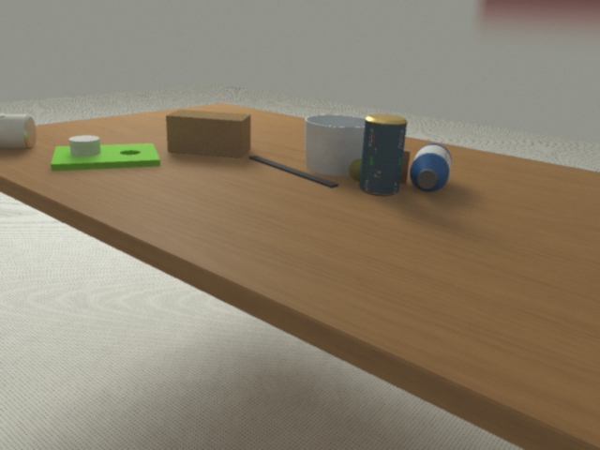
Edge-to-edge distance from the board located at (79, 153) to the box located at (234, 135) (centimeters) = 2.4
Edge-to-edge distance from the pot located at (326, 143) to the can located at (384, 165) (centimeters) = 5.3
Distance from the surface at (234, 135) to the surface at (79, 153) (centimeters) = 28.4
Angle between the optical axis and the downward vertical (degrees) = 69
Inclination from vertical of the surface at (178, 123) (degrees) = 0
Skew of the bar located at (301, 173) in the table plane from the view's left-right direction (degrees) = 48
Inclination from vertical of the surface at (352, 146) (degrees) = 3
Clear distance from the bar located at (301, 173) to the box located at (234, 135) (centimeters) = 1.5
